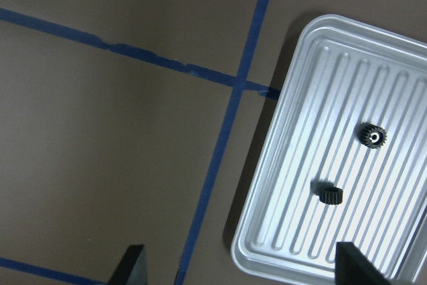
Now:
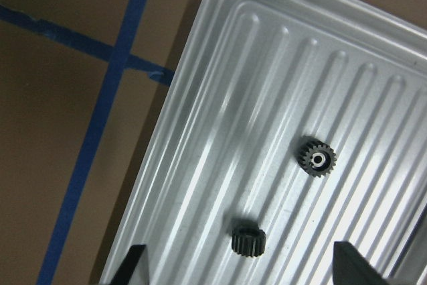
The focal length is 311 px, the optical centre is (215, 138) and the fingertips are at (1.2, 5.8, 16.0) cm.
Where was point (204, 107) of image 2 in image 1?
[296, 110]
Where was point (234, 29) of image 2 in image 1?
[314, 57]
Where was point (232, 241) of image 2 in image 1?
[320, 196]
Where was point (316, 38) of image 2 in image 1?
[367, 58]
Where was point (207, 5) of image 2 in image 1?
[300, 44]
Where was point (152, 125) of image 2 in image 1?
[263, 125]
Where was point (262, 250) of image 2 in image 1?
[341, 200]
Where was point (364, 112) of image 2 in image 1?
[401, 103]
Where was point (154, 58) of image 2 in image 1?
[263, 81]
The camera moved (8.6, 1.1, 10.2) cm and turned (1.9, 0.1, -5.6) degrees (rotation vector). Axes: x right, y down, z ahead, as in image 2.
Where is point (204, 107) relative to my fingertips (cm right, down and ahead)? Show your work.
Match in image 1: (296, 110)
Lens distortion: small
Corrected for the turn = (296, 110) rotated by (-1.9, -0.1, 5.6) degrees = (297, 128)
Disparity in x = 297 - 204 = 93 px
Pixels from centre = 297 - 215 = 82 px
Depth = (focal length * move right - pixels from centre * move ahead) / disparity = (311 * 8.6 - 82 * 10.2) / 93 = (2674.6 - 836.4) / 93 = 1838.2 / 93 = 19.8 cm
Right of the camera = (x - centre x) * depth / focal length = (204 - 215) * 19.8 / 311 = -0.7 cm
Down from the camera = (y - centre y) * depth / focal length = (107 - 138) * 19.8 / 311 = -2.0 cm
From the fingertips = (right, down, depth) - fingertips = (-0.7, -2.0, 19.8) - (1.2, 5.8, 16.0) = (-1.9, -7.8, 3.8) cm
Would the fingertips close on that exact spot? no
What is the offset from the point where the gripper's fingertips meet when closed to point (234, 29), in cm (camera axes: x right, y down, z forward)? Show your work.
Match in image 1: (314, 57)
Lens distortion: small
Corrected for the turn = (314, 57) rotated by (-1.9, -0.1, 5.6) degrees = (320, 78)
Disparity in x = 320 - 234 = 86 px
Pixels from centre = 320 - 215 = 105 px
Depth = (focal length * move right - pixels from centre * move ahead) / disparity = (311 * 8.6 - 105 * 10.2) / 86 = (2674.6 - 1071) / 86 = 1603.6 / 86 = 18.6 cm
Right of the camera = (x - centre x) * depth / focal length = (234 - 215) * 18.6 / 311 = 1.1 cm
Down from the camera = (y - centre y) * depth / focal length = (29 - 138) * 18.6 / 311 = -6.5 cm
From the fingertips = (right, down, depth) - fingertips = (1.1, -6.5, 18.6) - (1.2, 5.8, 16.0) = (-0.1, -12.3, 2.6) cm
Would the fingertips close on that exact spot? no
